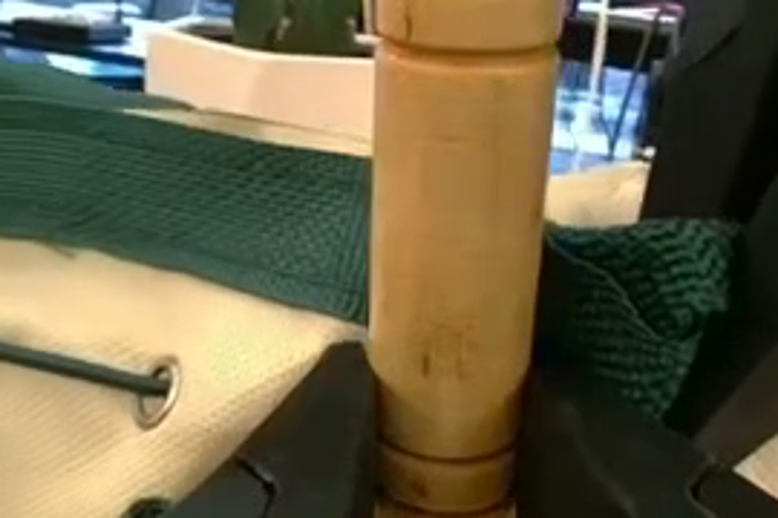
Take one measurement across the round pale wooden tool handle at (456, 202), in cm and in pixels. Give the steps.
True span ≈ 1.6 cm
Edges: (373, 199), (546, 206)
Span in pixels = sqrt((546 - 373)^2 + (206 - 199)^2) = 173 px
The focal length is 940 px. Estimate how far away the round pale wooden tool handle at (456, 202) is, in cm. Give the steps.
Depth = focal length * true span / span in pixels = 940 * 1.6 / 173 = 8.7 cm
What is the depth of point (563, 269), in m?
0.10
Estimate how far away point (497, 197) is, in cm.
8.6
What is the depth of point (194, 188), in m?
0.12
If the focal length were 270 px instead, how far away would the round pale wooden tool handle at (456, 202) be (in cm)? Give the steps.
Depth = focal length * true span / span in pixels = 270 * 1.6 / 173 = 2.5 cm
